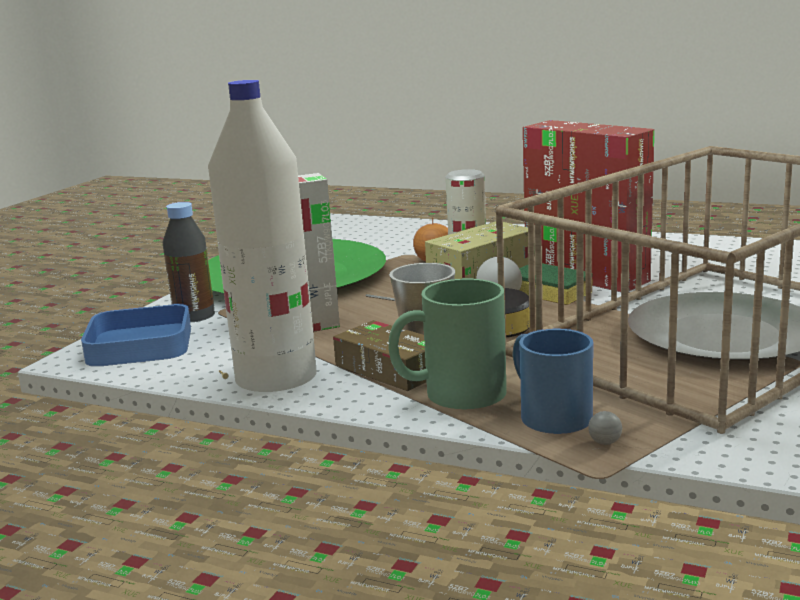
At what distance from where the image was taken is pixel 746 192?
1210mm

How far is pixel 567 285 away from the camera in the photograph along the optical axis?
118.9cm

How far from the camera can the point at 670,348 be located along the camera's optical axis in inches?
34.70

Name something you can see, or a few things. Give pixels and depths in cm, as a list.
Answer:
- plate (708,323): 110.3 cm
- box (374,356): 100.9 cm

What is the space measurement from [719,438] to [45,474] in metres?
2.41

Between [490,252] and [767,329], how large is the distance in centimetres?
35.2

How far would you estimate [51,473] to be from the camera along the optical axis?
2.84 m

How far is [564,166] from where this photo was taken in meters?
1.25

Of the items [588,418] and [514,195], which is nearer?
[588,418]

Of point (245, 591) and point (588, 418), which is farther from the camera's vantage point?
point (245, 591)

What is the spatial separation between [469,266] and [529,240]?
0.19 metres

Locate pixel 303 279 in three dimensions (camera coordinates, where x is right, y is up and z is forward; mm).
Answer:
(-99, 21, 1002)

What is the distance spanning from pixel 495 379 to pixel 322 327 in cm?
29.4

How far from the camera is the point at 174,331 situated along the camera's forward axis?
3.908 feet

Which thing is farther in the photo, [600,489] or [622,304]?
[622,304]

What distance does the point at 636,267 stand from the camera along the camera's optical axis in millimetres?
1190

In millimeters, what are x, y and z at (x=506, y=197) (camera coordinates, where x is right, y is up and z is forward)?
(624, 600, 5717)

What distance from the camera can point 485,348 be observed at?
3.034 feet
